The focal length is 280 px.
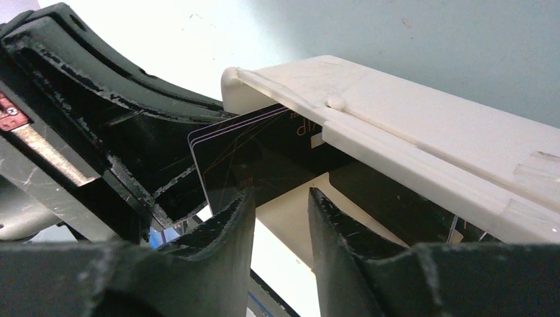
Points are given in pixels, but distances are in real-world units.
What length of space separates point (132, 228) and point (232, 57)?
5.44 inches

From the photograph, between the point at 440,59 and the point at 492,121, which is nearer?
the point at 492,121

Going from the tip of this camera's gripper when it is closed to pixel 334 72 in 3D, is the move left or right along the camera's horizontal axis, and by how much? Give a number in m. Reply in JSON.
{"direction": "right", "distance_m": 0.024}

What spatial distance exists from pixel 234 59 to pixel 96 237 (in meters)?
0.147

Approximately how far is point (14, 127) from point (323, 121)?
9.7 cm

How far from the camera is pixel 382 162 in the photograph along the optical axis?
0.260ft

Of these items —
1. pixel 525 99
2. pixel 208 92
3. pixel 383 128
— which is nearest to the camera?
pixel 383 128

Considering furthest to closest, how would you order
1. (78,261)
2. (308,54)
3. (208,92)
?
(208,92) > (308,54) > (78,261)

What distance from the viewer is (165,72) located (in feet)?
0.935

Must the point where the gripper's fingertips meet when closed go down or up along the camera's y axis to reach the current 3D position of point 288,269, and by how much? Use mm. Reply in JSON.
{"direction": "down", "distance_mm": 109}

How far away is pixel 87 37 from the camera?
0.116 meters

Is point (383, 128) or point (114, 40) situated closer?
point (383, 128)

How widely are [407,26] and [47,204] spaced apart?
0.535ft

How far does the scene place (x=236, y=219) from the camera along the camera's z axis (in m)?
0.109

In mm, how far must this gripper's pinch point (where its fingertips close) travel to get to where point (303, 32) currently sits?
91

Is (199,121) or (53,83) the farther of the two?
(199,121)

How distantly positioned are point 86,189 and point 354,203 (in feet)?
0.439

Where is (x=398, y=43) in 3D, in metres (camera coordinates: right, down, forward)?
(0.054, -0.054, 0.132)

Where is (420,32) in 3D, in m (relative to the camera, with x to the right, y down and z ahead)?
(0.061, -0.056, 0.124)

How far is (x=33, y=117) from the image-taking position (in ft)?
0.286

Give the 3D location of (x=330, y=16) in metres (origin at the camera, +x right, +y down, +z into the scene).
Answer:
(0.025, -0.074, 0.146)

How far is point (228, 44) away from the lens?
206 mm

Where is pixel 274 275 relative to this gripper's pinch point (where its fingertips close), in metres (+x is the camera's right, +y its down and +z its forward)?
(-0.010, 0.130, 0.211)

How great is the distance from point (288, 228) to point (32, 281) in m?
0.137

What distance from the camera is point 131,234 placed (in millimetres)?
128

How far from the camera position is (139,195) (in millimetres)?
127

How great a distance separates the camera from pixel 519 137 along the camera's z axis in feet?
0.274
